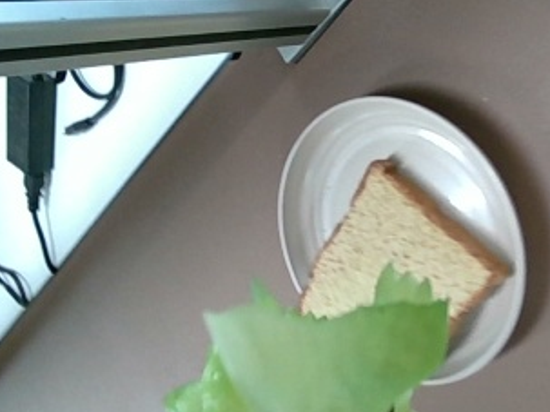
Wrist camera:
### Give me the depth of the spot at pixel column 11, row 153. [inches]
31.5 in.

### Tell me how far into the scene the spot at pixel column 501, row 58 sits, measured from the camera. [inches]
15.6 in.

### What depth does the camera see the spot at pixel column 120, row 71 at, in inches?
26.5 in.

### Which is further off, the spot at pixel column 429, row 322 or the spot at pixel column 269, row 144?
The spot at pixel column 269, row 144.

### How far off is the spot at pixel column 196, row 258 from whoever took this picture, in inches?
25.8 in.

### dist the spot at pixel column 269, row 144 to the spot at pixel column 196, row 258, in inches?
6.1 in.

